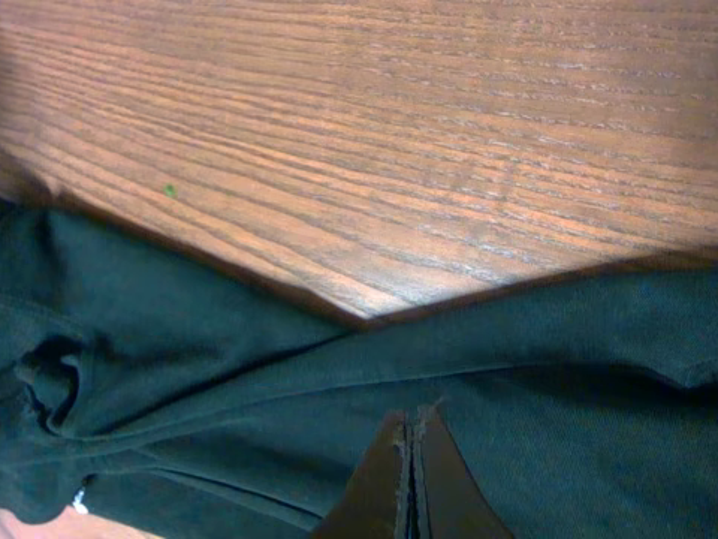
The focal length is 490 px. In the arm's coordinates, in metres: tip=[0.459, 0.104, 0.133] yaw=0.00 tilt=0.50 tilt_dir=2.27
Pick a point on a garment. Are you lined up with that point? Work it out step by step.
Garment: pixel (661, 402)
Going straight down, the gripper lands at: (513, 328)
Gap right in the picture: about 0.063 m
Gap up in the picture: about -0.028 m
Picture right, in the arm's axes = (cos(yaw), sin(yaw)) = (cos(0.00), sin(0.00)) = (1.000, 0.000)
Picture up, in the arm's axes = (-sin(yaw), cos(yaw)) = (0.000, 1.000)
Move = gap right * picture right + gap up * picture up = 0.063 * (1.000, 0.000) + (-0.028) * (0.000, 1.000) = (0.063, -0.028) m
Goal = tip + move = (0.459, 0.104) + (0.063, -0.028) = (0.522, 0.076) m
Distance to move = sqrt(0.063^2 + (-0.028)^2) = 0.069 m
Lined up (within 0.02 m)? 0.069 >= 0.02, so no
